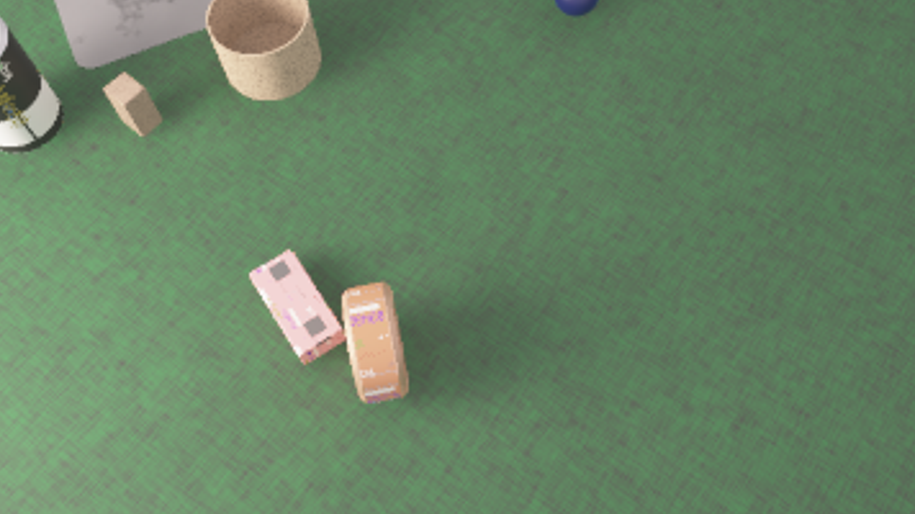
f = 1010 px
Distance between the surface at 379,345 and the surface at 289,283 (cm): 12.1
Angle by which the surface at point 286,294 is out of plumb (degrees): 90
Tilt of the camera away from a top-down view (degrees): 24
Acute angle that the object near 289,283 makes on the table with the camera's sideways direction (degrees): 57
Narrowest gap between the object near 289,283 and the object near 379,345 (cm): 0.7
